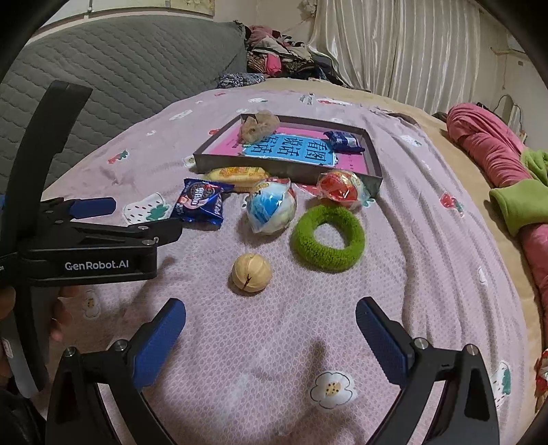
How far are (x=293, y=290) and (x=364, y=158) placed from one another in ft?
1.038

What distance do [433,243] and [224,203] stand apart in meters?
0.276

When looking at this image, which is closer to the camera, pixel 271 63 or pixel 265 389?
pixel 265 389

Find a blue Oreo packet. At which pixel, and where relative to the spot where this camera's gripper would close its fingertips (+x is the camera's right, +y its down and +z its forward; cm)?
(202, 202), offset (-8.1, -7.9, 10.0)

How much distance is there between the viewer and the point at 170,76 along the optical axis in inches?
26.49

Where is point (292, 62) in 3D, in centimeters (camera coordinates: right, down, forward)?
(17.9, -157.3, 137.5)

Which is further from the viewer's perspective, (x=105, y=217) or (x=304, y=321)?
(x=105, y=217)

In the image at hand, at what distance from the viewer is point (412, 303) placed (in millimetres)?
159

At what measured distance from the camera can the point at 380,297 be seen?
0.549ft

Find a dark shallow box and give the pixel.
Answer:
(288, 173)

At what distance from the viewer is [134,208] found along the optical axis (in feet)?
0.806

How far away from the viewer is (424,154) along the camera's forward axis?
40.6 cm

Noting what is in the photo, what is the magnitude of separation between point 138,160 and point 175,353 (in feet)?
1.264

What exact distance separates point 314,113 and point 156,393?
26.16 inches

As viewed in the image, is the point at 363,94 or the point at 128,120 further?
the point at 363,94

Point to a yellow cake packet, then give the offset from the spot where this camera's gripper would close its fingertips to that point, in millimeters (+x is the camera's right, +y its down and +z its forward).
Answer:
(236, 175), offset (-49, -124, 146)

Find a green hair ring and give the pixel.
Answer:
(327, 238)

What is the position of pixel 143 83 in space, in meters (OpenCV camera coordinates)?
(-0.526, -0.637, 0.558)

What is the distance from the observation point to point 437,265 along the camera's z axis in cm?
18.6

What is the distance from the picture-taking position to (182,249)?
0.678 ft

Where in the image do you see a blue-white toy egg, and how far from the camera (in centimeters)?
[271, 207], 18.9 centimeters

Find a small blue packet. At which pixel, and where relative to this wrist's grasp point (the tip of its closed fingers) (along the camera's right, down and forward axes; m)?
(343, 141), offset (0.135, -0.225, 0.228)

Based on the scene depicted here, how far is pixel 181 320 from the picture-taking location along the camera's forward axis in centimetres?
10.6
